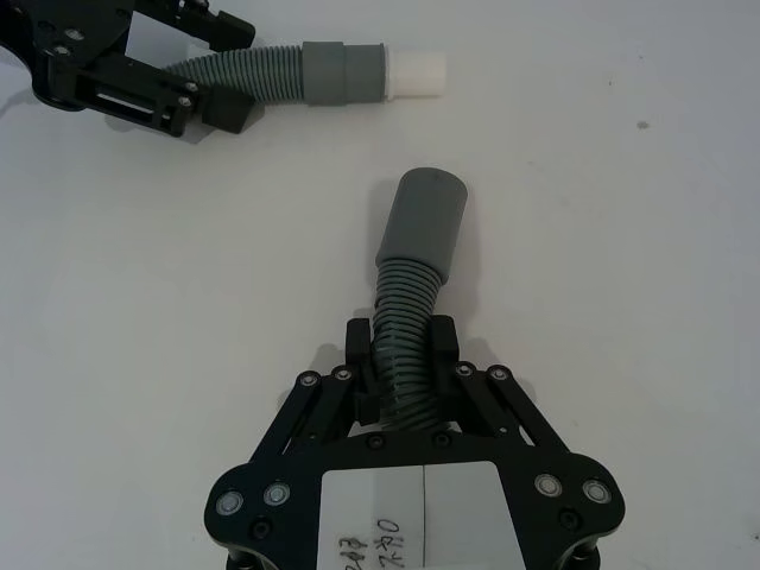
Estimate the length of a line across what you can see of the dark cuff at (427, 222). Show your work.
Actual size ≈ 2.7 cm
Opposite edges: (391, 212), (457, 231)
Size in the image = sqrt((457 - 391)^2 + (231 - 212)^2) = 69 px
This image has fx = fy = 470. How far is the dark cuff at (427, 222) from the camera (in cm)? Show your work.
Distance = focal length * actual size / size in the image = 470 * 2.7 / 69 = 18.4 cm
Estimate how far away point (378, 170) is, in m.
0.211
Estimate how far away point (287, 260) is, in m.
0.198
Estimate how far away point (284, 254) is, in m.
0.199
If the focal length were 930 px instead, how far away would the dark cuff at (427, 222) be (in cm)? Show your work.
Distance = focal length * actual size / size in the image = 930 * 2.7 / 69 = 36.4 cm
